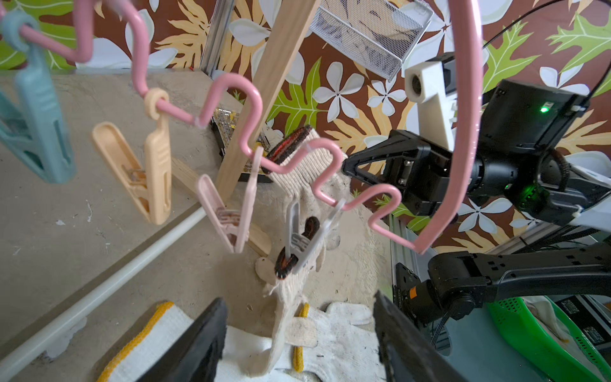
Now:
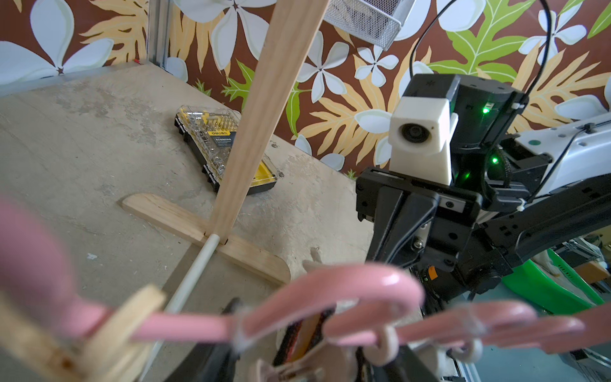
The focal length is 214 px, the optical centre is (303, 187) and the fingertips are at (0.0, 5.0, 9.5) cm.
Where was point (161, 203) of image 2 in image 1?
[182, 167]
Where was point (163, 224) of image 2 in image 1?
[179, 181]
